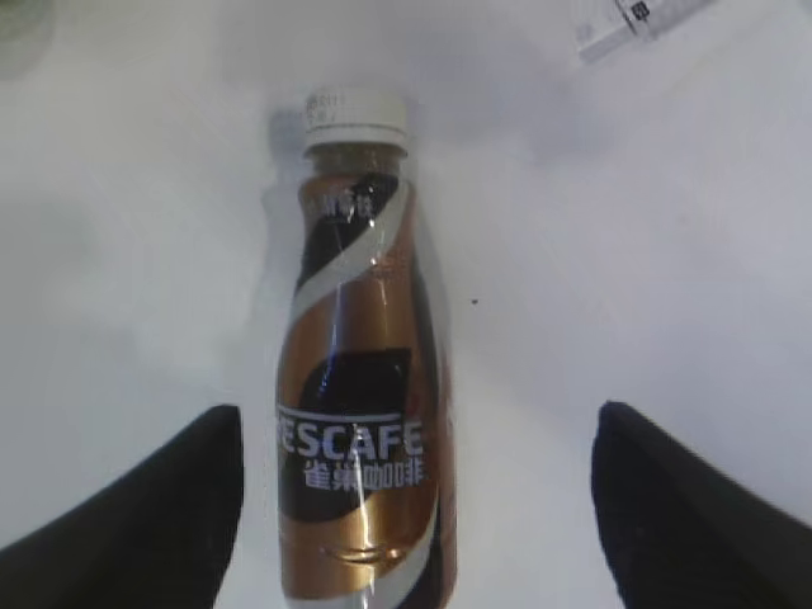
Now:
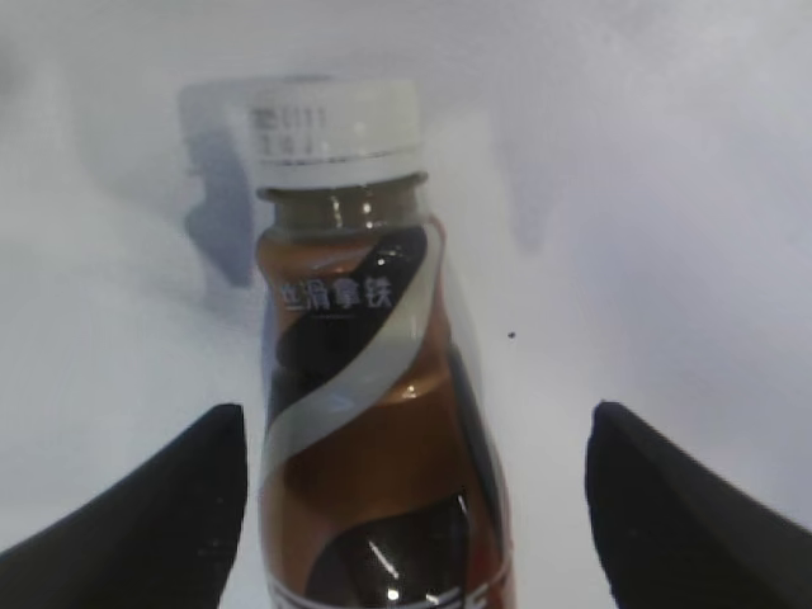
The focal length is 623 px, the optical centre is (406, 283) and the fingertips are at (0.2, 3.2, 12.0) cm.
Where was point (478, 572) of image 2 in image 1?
[414, 410]
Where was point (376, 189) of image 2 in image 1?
[371, 147]
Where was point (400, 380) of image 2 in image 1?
[372, 267]
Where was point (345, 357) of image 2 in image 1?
[340, 248]
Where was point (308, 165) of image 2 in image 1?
[332, 128]
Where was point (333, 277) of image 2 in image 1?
[338, 192]
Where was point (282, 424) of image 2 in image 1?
[300, 294]
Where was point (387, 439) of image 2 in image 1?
[359, 302]
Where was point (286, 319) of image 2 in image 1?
[310, 227]
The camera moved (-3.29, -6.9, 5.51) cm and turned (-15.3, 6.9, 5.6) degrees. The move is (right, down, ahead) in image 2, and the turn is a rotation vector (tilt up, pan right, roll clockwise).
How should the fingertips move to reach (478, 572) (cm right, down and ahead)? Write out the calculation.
Match in image 1: (414, 410)
Lens distortion: small
With the camera's turn undone = (414, 410) rotated by (15.3, -6.9, -5.6) degrees = (343, 244)
Disparity in y = 244 - 572 = -328 px
Pixels from centre = 244 - 283 = -39 px
Depth = (focal length · move down - pixels from centre · move ahead) / disparity = (623 · (-6.9) - (-39) · 5.51) / (-328) = (-4298.7 - (-214.89)) / (-328) = -4083.81 / (-328) = 12.5 cm
Right of the camera = (x - centre x) · depth / focal length = (478 - 406) · 12.5 / 623 = 1.4 cm
Down from the camera = (y - centre y) · depth / focal length = (572 - 283) · 12.5 / 623 = 5.8 cm
Offset = (right, down, depth) - fingertips = (1.4, 5.8, 12.5) - (0.2, 3.2, 12.0) = (1.2, 2.6, 0.5) cm
Would closing now pinch that exact spot? no
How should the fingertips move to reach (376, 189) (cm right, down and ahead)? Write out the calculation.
Match in image 1: (371, 147)
Lens distortion: small
With the camera's turn undone = (371, 147) rotated by (15.3, -6.9, -5.6) degrees = (263, -38)
Disparity in y = -38 - 189 = -227 px
Pixels from centre = -38 - 283 = -321 px
Depth = (focal length · move down - pixels from centre · move ahead) / disparity = (623 · (-6.9) - (-321) · 5.51) / (-227) = (-4298.7 - (-1768.71)) / (-227) = -2529.99 / (-227) = 11.1 cm
Right of the camera = (x - centre x) · depth / focal length = (376 - 406) · 11.1 / 623 = -0.5 cm
Down from the camera = (y - centre y) · depth / focal length = (189 - 283) · 11.1 / 623 = -1.7 cm
Offset = (right, down, depth) - fingertips = (-0.5, -1.7, 11.1) - (0.2, 3.2, 12.0) = (-0.7, -4.9, -0.9) cm
Would closing now pinch that exact spot? no
